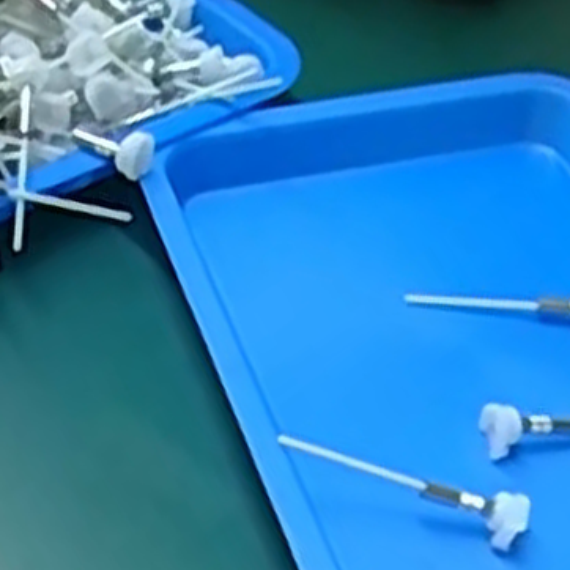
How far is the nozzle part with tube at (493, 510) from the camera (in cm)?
42.3
